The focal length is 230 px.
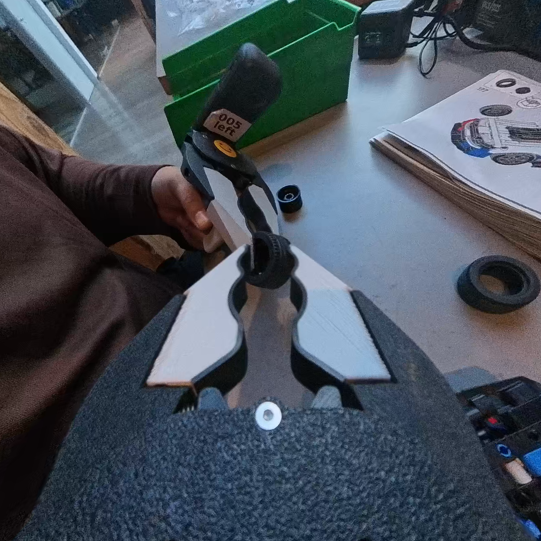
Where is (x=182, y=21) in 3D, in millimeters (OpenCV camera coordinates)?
(-211, -599, 549)

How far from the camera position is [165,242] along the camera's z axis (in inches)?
38.63

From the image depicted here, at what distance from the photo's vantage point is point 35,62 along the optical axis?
10.031 feet

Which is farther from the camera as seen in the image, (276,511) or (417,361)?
(417,361)

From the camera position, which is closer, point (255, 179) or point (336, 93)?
point (255, 179)

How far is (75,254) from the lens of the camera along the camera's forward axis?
0.782 ft

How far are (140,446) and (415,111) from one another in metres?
0.44

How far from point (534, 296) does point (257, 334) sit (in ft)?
0.71

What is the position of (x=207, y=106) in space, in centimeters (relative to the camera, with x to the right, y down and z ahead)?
(-5.9, -15.5, 21.5)

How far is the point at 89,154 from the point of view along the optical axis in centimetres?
238.3

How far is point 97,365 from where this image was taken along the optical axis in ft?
0.64

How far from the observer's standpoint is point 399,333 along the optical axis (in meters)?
0.08

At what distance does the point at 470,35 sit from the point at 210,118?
465 millimetres

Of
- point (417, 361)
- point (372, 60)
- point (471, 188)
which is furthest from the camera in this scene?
point (372, 60)

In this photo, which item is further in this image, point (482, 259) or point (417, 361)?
point (482, 259)

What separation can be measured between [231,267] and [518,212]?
23.8 centimetres

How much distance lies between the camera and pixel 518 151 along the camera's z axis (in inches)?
8.83

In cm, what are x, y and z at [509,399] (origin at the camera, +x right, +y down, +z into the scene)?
(13.2, 7.1, 12.5)

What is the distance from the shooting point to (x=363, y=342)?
0.243 feet

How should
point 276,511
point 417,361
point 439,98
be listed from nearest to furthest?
point 276,511 → point 417,361 → point 439,98

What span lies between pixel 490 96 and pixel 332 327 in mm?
400

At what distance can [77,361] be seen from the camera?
18.5cm

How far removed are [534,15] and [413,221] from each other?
32.6 cm
